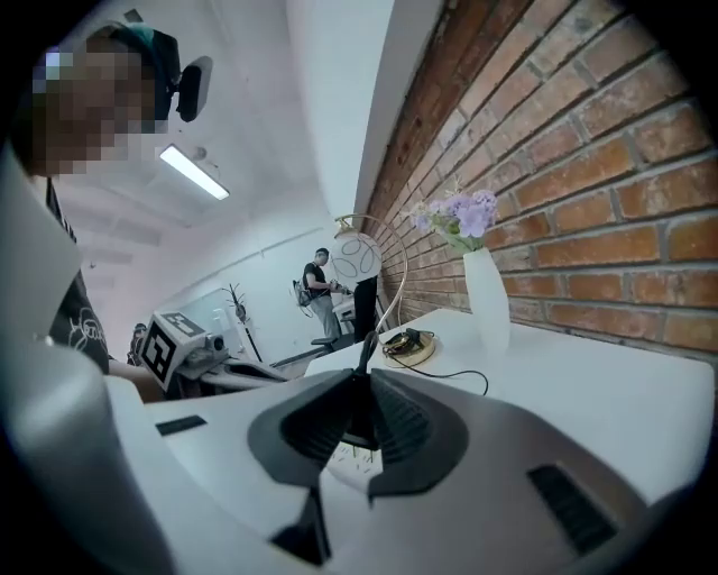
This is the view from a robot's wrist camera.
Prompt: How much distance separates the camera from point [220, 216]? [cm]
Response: roughly 267.9 cm

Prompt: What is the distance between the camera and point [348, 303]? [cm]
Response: roughly 218.4 cm

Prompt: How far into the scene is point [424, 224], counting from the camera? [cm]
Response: roughly 30.1 cm

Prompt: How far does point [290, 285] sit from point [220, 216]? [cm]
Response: roughly 212.2 cm

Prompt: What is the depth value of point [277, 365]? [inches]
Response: roughly 108.3 in

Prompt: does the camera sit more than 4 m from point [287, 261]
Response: no

